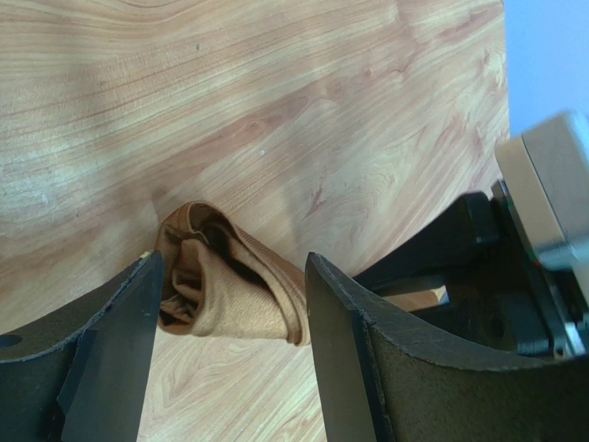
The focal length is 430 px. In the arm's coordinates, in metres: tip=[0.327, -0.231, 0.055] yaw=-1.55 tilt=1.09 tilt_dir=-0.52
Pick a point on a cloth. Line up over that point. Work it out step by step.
Cloth: at (234, 287)
Where the gripper would land: (155, 252)
Offset right in the image ≈ 0.018 m
Offset up in the image ≈ -0.013 m
Image right, in the arm's axes = (cos(yaw), sin(yaw)) = (cos(-1.55), sin(-1.55)) = (0.021, -1.000)
Image up, in the arm's axes = (-sin(yaw), cos(yaw)) = (1.000, 0.021)
Move = offset right · image right + offset up · image up = 0.018 · (0.021, -1.000) + (-0.013) · (1.000, 0.021) = (-0.013, -0.018) m
Goal = tip + move = (0.327, -0.231) + (-0.013, -0.018) = (0.314, -0.249) m
Length of the move = √((-0.013)² + (-0.018)²) = 0.022 m
Already lined up (within 0.02 m)? 0.022 ≥ 0.02, so no
